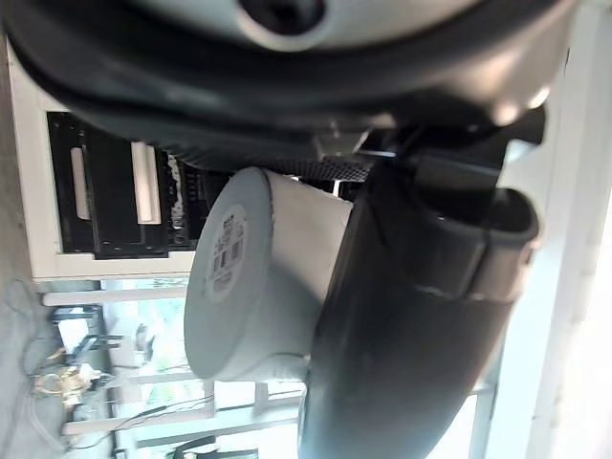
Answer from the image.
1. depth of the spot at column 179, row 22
About 48 millimeters from the camera.
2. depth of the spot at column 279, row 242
Its depth is about 79 millimeters.
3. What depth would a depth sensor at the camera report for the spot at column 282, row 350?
The camera is 79 millimeters from the spot at column 282, row 350.
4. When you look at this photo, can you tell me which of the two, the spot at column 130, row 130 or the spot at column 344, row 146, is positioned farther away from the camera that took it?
The spot at column 130, row 130 is the more distant one.
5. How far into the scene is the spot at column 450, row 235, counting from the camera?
It's 49 millimeters away.
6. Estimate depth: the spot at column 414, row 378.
Estimated at 61 millimeters.
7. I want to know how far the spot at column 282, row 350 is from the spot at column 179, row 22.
Roughly 75 millimeters in a straight line.
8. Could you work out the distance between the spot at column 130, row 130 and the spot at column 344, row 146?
About 62 millimeters apart.
